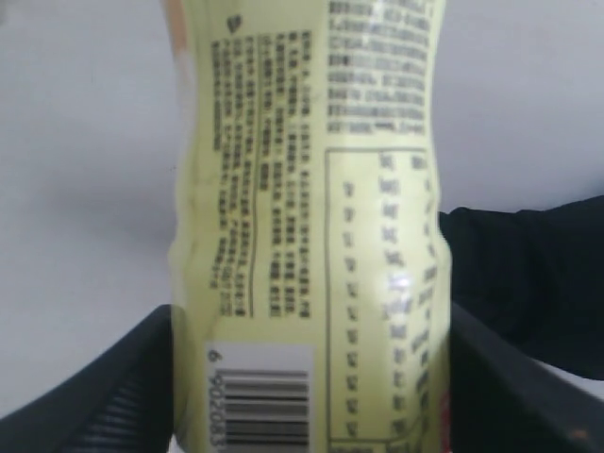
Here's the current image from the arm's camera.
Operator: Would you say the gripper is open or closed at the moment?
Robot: Partly open
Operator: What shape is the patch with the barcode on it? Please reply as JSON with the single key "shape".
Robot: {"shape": "rectangular"}
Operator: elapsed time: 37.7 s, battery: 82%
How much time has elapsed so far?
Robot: 37.7 s
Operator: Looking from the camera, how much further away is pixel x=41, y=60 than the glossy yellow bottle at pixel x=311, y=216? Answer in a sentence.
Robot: From the viewpoint, pixel x=41, y=60 is farther than the glossy yellow bottle at pixel x=311, y=216 by approximately 30.4 cm.
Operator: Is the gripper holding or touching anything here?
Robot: It appears to be holding a pale yellow bottle with printed text on it.
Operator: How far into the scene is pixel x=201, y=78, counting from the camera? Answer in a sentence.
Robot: The camera is separated from pixel x=201, y=78 by 8.3 cm.
